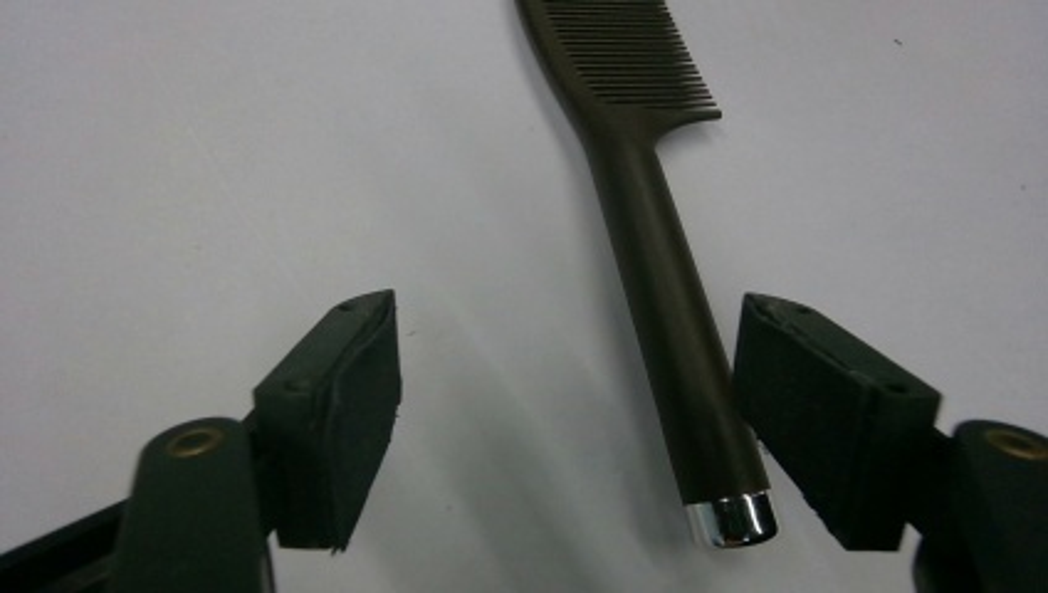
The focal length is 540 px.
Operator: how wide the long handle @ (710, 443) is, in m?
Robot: My estimate is 0.017 m.
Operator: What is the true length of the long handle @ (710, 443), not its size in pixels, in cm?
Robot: Roughly 10.3 cm.
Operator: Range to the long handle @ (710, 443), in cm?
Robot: 10.8 cm from the camera.
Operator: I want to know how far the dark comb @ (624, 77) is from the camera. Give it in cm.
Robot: About 16.2 cm.
